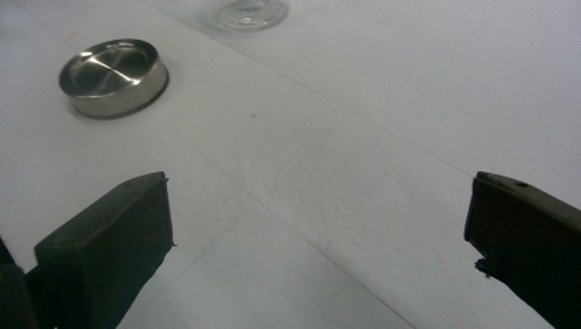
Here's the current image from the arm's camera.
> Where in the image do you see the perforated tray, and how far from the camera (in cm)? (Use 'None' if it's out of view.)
None
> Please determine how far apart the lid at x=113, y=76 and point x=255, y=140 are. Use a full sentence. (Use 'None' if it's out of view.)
The distance of the lid at x=113, y=76 from point x=255, y=140 is about 11.7 cm.
